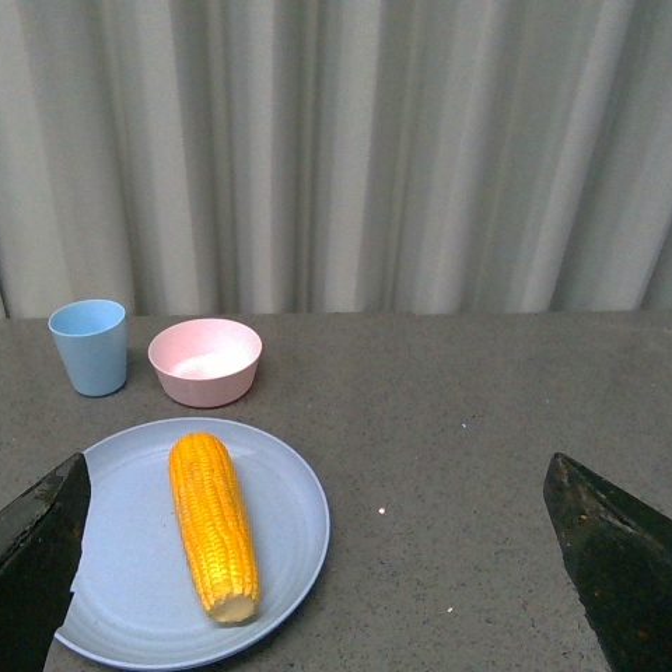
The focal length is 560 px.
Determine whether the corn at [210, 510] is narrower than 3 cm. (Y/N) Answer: N
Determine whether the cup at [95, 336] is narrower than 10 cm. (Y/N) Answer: Y
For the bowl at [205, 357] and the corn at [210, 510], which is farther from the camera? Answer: the bowl
